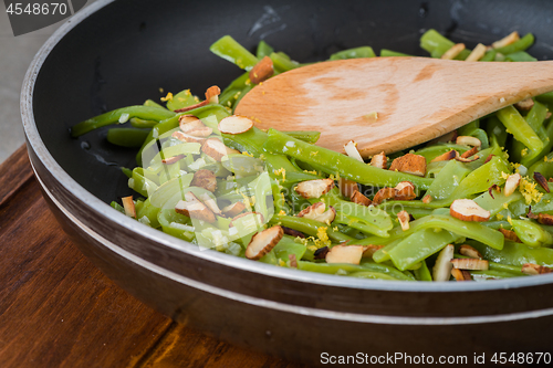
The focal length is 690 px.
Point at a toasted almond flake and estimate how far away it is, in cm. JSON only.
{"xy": [468, 210], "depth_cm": 27.1}
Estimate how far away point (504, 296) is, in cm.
21.3
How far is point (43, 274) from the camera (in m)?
0.287
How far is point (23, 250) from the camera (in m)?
0.298
